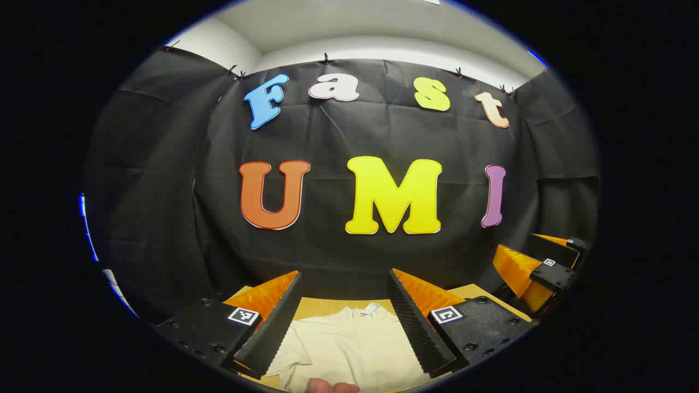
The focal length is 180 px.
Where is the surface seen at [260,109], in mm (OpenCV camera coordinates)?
(-411, -486, 645)

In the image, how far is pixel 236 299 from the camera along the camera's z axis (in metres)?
0.079

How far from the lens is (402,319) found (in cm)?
8.9

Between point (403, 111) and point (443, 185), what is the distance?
380mm

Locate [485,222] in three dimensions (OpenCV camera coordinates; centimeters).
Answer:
(57.8, 10.6, 56.1)

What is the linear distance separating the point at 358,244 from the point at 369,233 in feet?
0.198

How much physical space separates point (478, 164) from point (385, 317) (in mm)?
785

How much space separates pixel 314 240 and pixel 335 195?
0.662 ft

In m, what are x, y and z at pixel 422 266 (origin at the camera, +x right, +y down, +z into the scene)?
(0.298, 0.295, 0.599)

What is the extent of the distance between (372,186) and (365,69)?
2.254ft

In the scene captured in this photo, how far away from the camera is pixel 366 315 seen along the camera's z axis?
50.7 cm

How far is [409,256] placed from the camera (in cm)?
60.6

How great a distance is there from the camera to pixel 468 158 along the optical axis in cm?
58.9

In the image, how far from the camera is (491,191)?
55.5cm

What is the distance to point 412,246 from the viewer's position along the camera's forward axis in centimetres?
60.4

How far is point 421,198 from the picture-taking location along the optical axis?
0.595 meters

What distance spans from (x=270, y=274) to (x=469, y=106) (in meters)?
1.319

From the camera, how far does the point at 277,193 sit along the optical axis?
63.9cm
